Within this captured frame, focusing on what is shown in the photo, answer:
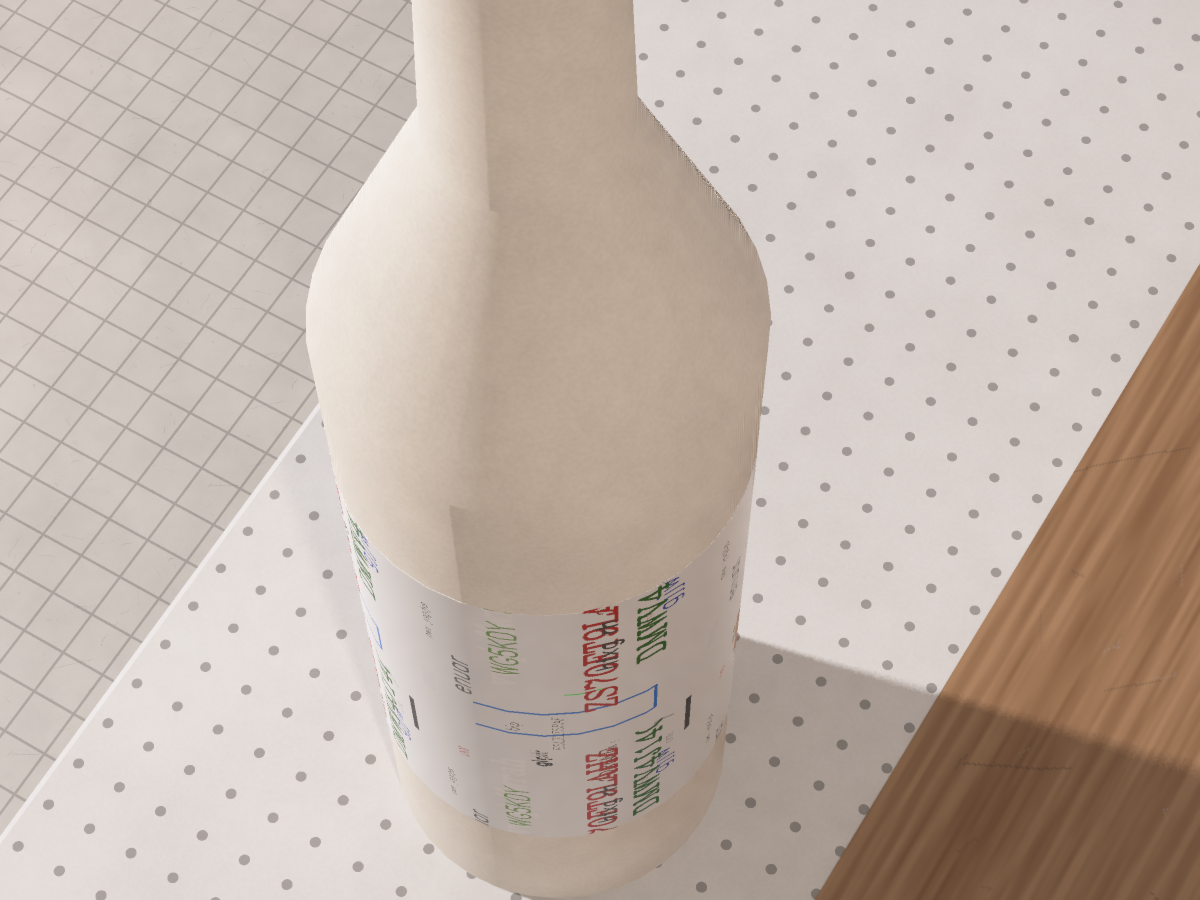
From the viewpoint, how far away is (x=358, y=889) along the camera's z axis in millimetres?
538

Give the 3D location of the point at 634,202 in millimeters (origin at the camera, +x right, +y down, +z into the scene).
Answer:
(5, -36, 347)

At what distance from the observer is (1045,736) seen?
0.555m

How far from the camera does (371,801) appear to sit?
548mm

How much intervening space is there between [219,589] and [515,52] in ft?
0.948

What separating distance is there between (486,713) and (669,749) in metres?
0.049

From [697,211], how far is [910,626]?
22.5cm

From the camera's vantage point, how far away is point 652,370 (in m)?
0.364

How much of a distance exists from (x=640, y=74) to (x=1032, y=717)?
8.15 inches

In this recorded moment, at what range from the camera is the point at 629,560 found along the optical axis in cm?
39.4

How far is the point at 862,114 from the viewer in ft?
2.102

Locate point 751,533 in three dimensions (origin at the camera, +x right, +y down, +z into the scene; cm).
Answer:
(3.7, 2.0, 58.1)

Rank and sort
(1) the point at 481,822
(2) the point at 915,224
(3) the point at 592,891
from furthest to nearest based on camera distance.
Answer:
(2) the point at 915,224 → (3) the point at 592,891 → (1) the point at 481,822

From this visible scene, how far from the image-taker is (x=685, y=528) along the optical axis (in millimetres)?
396

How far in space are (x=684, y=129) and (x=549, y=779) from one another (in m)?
0.226

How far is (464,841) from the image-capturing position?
20.52 inches

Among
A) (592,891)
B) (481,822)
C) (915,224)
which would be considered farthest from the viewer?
(915,224)

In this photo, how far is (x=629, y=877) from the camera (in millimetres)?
536

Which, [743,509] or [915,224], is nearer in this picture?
[743,509]

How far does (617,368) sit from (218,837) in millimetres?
228

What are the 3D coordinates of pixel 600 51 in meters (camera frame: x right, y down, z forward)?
(0.000, -0.052, 0.316)

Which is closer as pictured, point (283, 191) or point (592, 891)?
point (592, 891)

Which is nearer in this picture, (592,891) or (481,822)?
(481,822)
